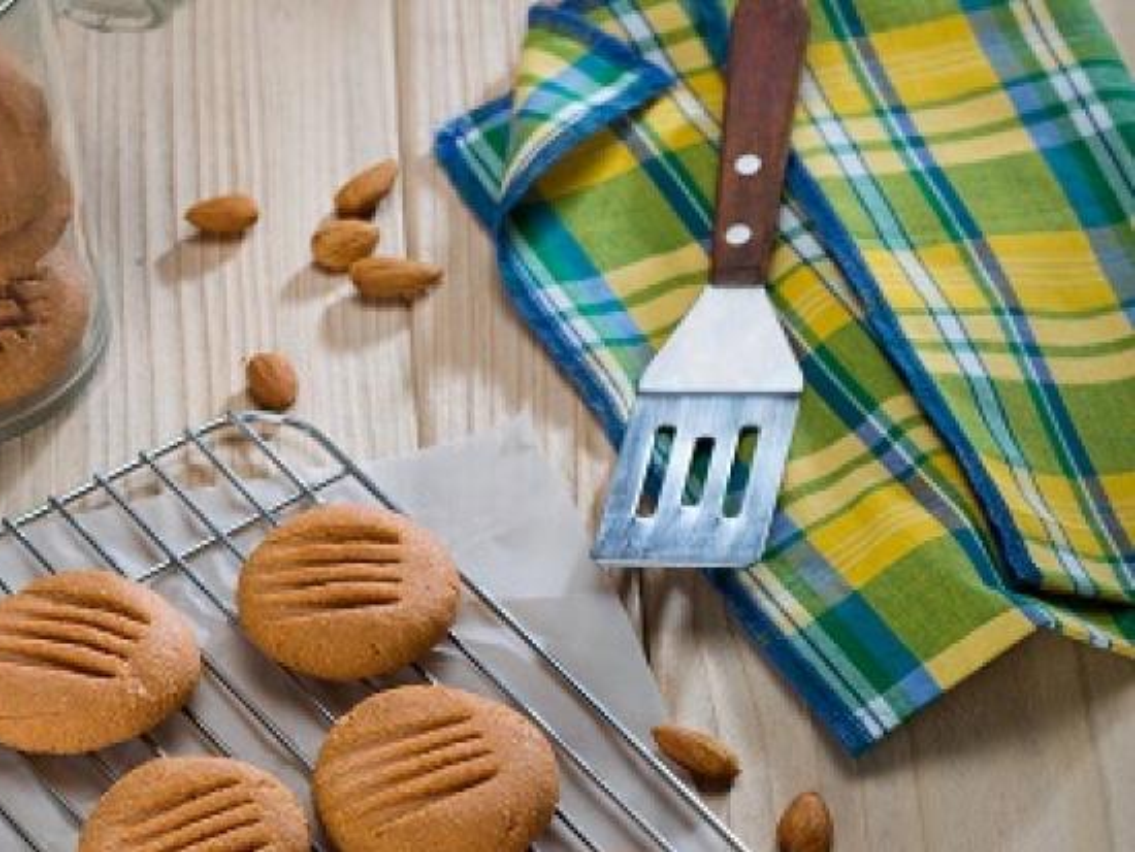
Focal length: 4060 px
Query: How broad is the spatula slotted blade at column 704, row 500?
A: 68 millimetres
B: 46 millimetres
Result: B
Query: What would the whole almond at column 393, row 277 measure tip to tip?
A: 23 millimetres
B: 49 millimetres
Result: A
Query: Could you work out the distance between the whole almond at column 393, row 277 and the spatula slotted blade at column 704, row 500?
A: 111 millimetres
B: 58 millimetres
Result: A
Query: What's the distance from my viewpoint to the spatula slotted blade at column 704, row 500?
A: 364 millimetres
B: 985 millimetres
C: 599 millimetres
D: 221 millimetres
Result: B
